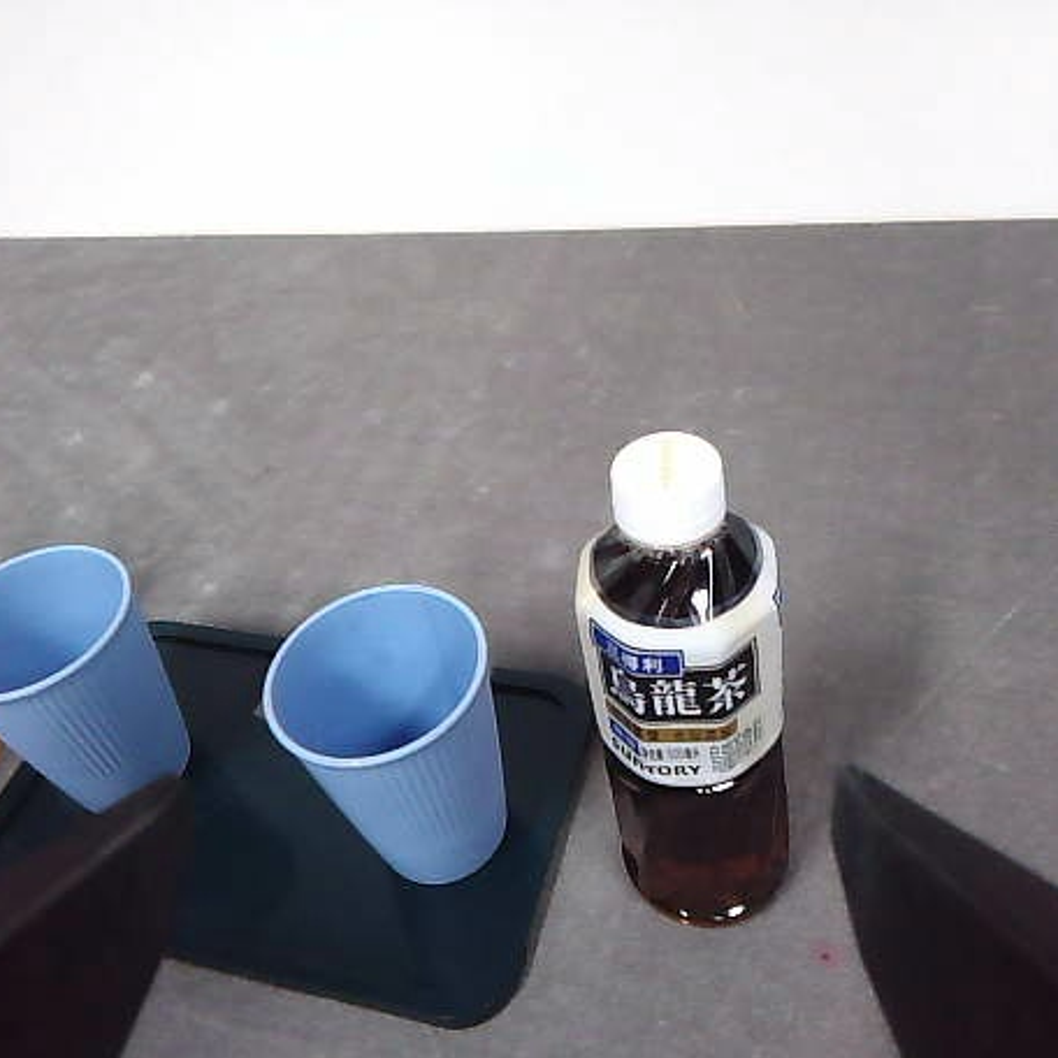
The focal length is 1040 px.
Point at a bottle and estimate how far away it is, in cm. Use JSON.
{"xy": [680, 581], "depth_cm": 28.6}
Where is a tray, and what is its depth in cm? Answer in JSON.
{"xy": [288, 903], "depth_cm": 43.2}
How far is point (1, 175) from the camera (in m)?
0.868
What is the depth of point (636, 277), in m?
0.719
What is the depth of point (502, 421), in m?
0.635
